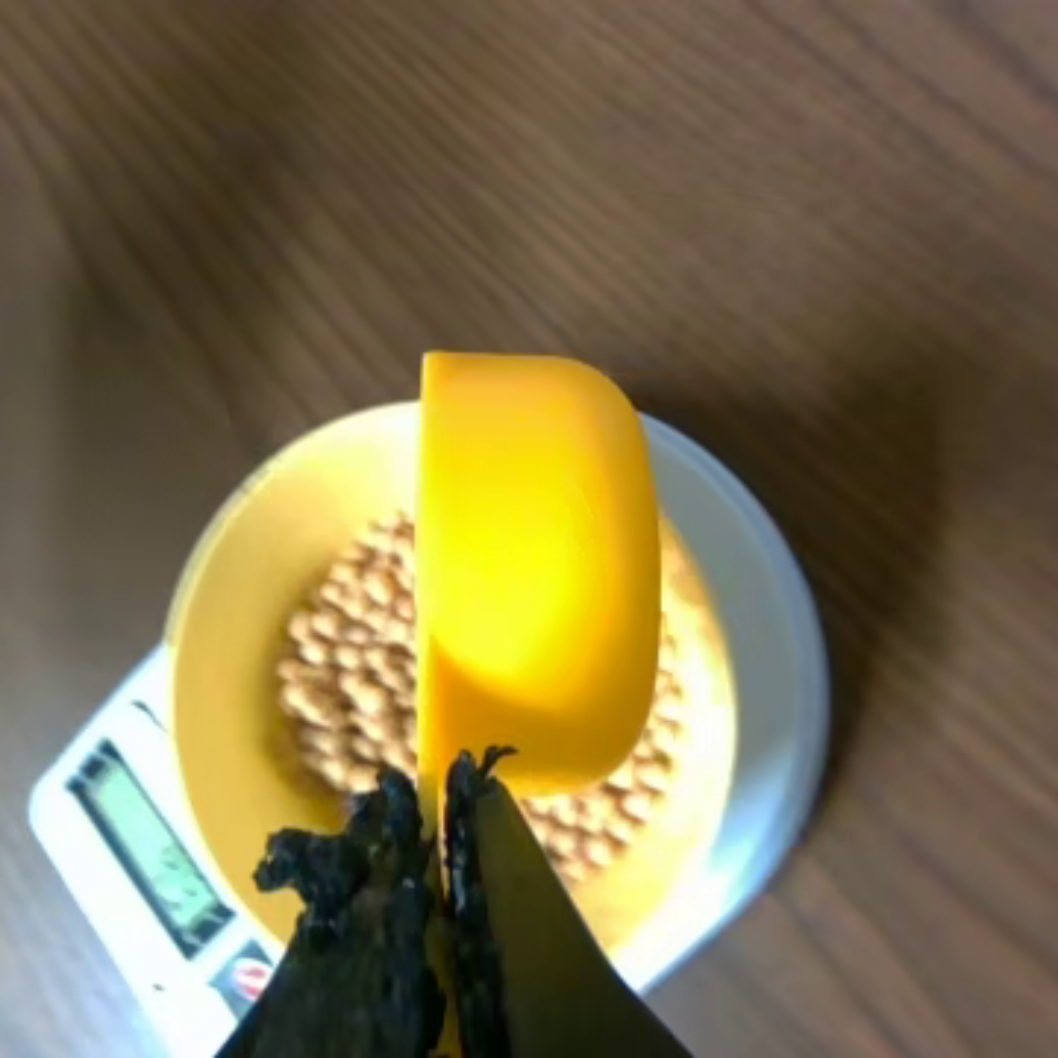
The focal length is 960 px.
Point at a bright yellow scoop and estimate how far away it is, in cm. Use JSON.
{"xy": [536, 515], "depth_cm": 11.2}
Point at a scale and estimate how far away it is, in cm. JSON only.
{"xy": [110, 821], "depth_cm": 28.5}
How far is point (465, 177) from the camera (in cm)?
29.3
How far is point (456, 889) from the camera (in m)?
0.075
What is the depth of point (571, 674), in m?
0.110
